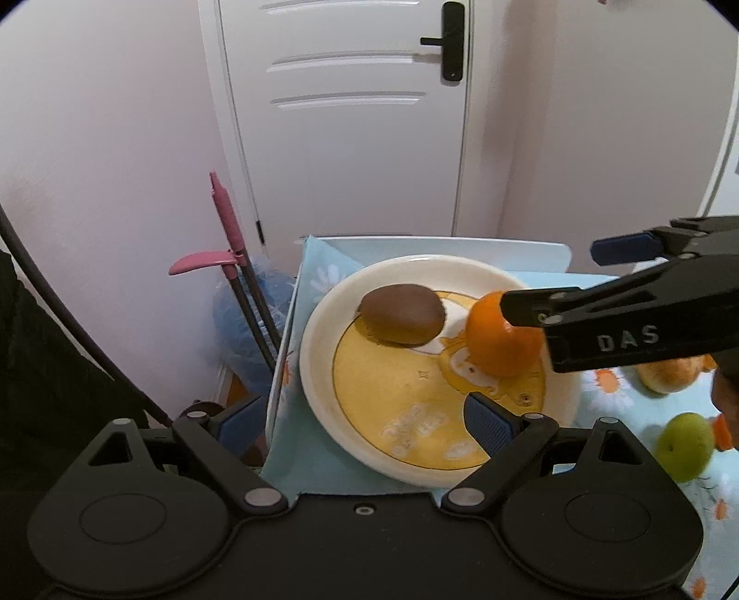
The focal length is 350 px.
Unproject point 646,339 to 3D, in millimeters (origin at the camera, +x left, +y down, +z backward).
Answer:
(-84, 6, -78)

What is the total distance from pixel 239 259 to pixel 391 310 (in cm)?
28.4

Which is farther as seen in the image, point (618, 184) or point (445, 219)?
point (445, 219)

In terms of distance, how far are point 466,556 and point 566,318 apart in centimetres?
8.9

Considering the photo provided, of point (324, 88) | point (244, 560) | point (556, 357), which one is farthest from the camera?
point (324, 88)

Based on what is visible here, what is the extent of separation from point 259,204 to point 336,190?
0.979 feet

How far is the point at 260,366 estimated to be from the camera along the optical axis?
0.88 m

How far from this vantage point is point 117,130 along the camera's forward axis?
0.50 meters

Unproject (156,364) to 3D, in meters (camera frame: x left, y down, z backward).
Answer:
(0.512, 0.109, -0.727)

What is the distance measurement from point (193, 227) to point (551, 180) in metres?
1.04

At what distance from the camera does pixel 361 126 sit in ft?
3.26

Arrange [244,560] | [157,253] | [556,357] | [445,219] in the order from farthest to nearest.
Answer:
[445,219] > [157,253] > [556,357] > [244,560]

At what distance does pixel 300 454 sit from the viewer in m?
0.20

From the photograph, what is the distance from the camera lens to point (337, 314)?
267mm

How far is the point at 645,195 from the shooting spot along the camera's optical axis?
17.21 inches

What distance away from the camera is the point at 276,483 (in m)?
0.19

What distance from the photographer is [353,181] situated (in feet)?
3.76

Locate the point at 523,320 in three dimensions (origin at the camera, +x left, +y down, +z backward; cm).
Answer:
(-8.2, 0.0, -16.6)

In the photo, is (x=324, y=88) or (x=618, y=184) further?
(x=324, y=88)

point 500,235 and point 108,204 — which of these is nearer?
point 108,204

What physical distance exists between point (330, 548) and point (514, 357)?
207mm

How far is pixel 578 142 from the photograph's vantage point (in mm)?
634

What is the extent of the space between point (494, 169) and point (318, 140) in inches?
24.57
